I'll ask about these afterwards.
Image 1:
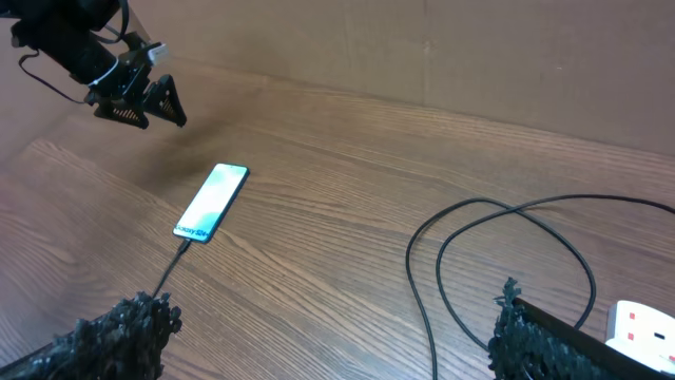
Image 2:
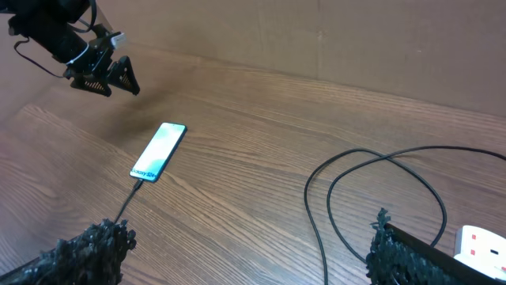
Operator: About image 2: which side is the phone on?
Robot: Left.
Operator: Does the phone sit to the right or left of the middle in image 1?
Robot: Left.
